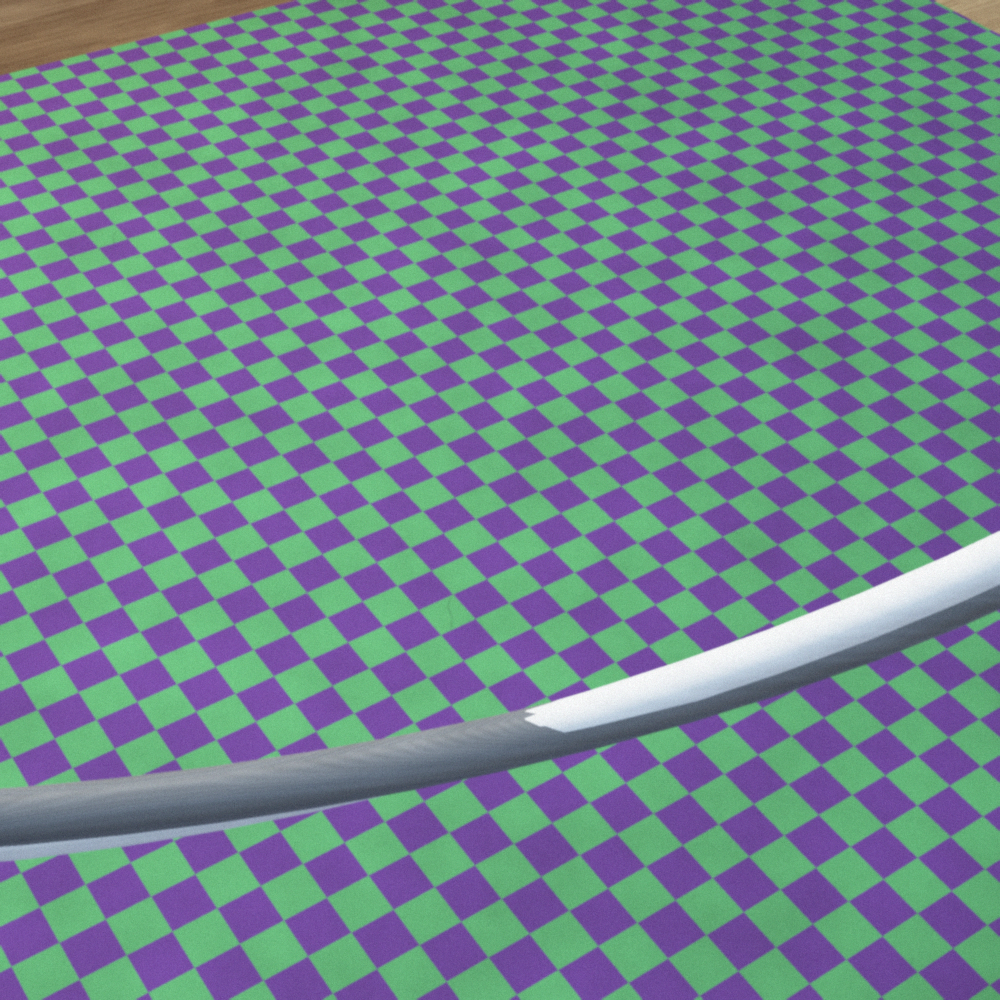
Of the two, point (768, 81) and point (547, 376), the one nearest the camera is point (547, 376).
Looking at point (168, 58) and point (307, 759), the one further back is point (168, 58).
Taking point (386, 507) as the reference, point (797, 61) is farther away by 35 centimeters.
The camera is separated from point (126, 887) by 60 centimeters.
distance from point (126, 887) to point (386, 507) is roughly 23 centimeters
